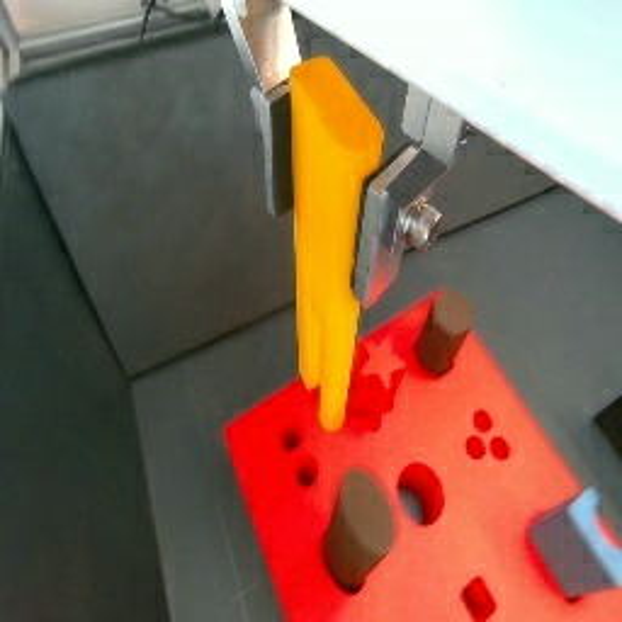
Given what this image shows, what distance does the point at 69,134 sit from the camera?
0.321m

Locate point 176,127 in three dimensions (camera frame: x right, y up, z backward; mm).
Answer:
(-117, 128, -348)

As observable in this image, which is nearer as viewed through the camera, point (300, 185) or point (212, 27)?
point (300, 185)

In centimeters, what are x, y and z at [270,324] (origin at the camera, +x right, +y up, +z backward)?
(-3.5, -0.9, -40.8)

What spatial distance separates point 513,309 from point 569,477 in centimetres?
16.7

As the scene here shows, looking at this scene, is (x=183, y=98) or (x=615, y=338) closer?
(x=183, y=98)

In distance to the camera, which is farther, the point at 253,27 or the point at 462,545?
the point at 462,545

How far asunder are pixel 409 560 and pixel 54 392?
265mm

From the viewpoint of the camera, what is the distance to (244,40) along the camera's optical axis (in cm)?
11.7

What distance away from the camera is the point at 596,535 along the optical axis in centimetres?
23.1

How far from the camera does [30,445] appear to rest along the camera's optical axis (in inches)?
8.91

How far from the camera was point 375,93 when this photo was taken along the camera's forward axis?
40.5 centimetres

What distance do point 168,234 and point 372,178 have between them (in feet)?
0.967

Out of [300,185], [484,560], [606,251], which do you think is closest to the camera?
[300,185]

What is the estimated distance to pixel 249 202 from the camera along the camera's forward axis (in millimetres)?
381

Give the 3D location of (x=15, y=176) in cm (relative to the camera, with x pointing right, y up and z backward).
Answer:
(-23.2, 8.3, -30.4)

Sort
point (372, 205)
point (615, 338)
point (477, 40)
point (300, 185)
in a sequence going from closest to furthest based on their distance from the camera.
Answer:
point (477, 40) < point (372, 205) < point (300, 185) < point (615, 338)

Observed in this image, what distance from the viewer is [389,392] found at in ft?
0.932

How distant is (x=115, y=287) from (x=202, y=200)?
0.102m

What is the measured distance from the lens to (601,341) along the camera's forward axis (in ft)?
1.349

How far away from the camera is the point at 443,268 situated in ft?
1.474

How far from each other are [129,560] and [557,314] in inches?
18.09

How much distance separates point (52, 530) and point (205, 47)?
1.016 feet
